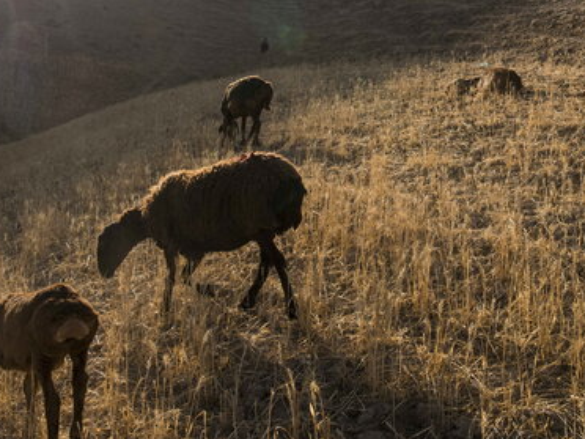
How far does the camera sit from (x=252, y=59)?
34339mm

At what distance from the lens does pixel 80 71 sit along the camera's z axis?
32350 millimetres

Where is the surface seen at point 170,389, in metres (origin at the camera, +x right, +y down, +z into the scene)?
(-0.71, 1.02, 4.69)

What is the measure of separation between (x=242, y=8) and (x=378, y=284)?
40128mm

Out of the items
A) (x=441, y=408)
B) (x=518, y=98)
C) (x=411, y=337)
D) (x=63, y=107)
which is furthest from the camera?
(x=63, y=107)

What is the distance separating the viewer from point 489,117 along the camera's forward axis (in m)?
10.9

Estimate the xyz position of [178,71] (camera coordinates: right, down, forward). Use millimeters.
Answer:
(-4870, -6544, 33201)

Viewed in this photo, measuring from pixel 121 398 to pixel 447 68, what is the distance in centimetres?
1512

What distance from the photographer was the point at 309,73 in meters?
22.6

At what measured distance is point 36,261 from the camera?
8.61 metres

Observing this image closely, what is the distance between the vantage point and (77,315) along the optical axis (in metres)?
4.18

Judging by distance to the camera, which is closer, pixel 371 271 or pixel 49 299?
pixel 49 299

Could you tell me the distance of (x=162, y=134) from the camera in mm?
16566

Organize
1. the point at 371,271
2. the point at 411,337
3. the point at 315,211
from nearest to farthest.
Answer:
the point at 411,337 < the point at 371,271 < the point at 315,211

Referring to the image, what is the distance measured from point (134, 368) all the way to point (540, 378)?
9.10 feet

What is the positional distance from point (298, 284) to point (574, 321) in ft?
7.74

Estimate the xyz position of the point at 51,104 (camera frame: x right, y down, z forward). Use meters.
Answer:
(-9.06, -4.48, 30.03)

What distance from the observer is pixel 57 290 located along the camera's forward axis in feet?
14.4

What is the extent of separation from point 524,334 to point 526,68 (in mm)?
13462

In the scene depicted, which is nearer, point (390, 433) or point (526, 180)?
point (390, 433)

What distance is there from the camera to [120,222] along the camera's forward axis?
6.53m

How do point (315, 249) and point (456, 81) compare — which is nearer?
point (315, 249)

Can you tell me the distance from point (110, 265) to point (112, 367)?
1425mm
